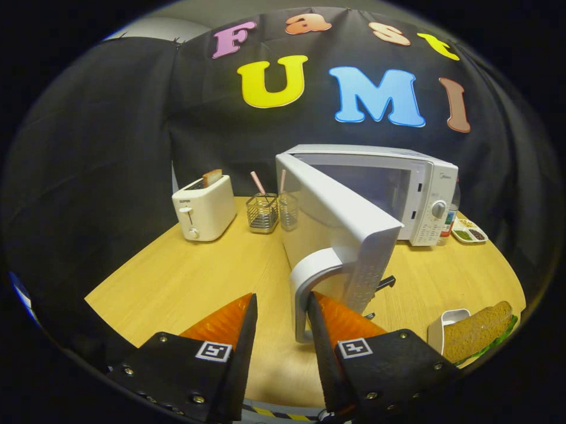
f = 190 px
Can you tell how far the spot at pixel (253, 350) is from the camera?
21.5 cm
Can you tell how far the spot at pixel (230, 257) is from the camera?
45.0 cm
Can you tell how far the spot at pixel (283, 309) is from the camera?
29.2 cm
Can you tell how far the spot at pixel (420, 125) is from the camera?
52.3 cm
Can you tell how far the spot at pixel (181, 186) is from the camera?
97.1 cm
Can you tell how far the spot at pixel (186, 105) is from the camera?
74.2 cm
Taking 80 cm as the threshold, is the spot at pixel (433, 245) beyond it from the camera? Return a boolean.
false
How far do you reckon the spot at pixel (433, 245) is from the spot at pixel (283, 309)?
42.1 cm
